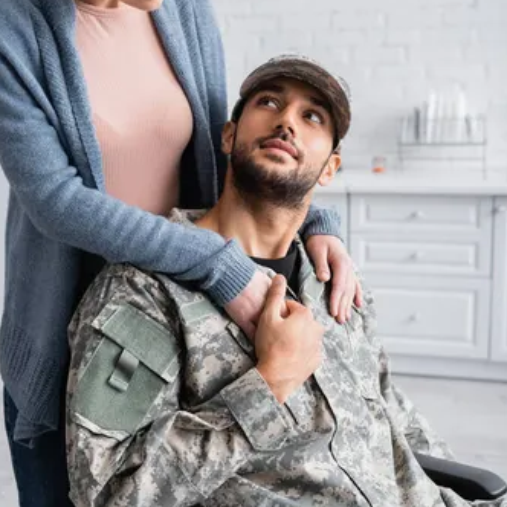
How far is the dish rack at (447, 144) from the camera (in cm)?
412.9
